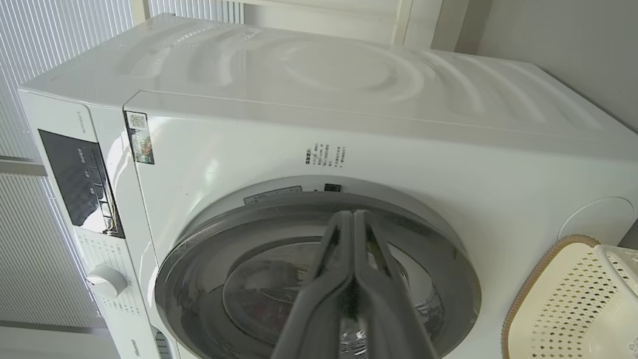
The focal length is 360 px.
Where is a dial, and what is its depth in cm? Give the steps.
Position in the image: (106, 281)
Edges: (93, 269), (118, 294)
Size in the image = √((118 − 93)² + (294 − 269)²) = 35 px
True size ≈ 5.4 cm
Depth = focal length × true size / size in the image = 360 × 5.4 / 35 = 55.5 cm
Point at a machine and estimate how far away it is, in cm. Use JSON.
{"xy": [386, 135], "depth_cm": 41.1}
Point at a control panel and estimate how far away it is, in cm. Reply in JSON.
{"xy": [76, 178], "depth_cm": 45.0}
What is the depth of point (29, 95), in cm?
39.9
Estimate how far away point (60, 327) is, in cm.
193.2
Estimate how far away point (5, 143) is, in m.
1.340
